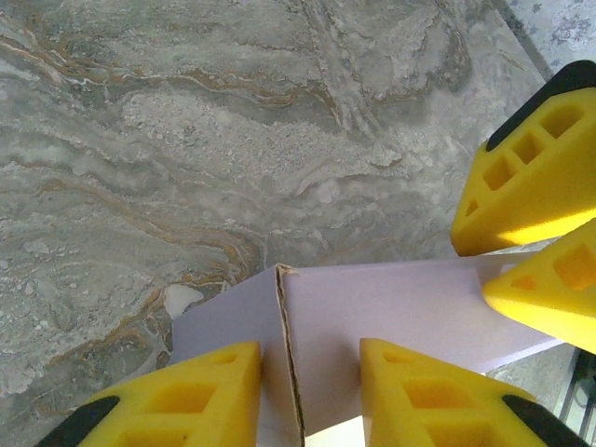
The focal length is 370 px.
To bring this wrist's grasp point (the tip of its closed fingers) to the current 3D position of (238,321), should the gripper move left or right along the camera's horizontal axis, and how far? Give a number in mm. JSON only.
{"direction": "left", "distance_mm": 21}

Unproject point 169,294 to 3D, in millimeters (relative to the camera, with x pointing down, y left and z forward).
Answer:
(40, 76, 207)

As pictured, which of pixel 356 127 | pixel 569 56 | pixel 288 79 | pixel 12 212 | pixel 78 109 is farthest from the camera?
pixel 569 56

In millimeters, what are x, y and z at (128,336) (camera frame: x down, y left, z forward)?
(59, 92, 191)

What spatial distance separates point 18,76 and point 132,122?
0.200ft

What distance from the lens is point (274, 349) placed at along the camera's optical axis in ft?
0.296

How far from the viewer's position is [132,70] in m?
0.234

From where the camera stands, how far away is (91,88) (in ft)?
0.714

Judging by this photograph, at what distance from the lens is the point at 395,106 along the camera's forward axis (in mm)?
348

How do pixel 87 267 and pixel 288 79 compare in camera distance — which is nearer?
pixel 87 267

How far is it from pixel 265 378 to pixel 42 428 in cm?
14.1

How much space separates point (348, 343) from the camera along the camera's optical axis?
0.092m

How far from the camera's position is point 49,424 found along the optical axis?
16.7 centimetres

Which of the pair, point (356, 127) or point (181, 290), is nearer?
point (181, 290)

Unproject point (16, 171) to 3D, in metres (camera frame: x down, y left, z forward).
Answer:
(-0.027, 0.149, 0.188)

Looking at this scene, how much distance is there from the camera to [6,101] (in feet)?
0.638

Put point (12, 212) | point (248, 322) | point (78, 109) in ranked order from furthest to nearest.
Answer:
point (78, 109)
point (12, 212)
point (248, 322)

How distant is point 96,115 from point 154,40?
0.072 metres

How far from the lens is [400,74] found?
36.7cm

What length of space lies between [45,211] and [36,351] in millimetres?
70

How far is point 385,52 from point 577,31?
39.3cm

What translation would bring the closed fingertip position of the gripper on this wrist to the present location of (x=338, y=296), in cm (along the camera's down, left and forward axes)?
(-1.6, -0.8, 0.2)

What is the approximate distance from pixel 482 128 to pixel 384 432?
42.2cm

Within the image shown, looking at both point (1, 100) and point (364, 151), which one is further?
point (364, 151)

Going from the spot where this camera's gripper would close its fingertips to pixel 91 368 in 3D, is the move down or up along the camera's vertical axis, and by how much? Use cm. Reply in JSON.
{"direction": "down", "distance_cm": 3.7}

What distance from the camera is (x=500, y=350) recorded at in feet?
0.397

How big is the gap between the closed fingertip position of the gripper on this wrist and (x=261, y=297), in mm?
21
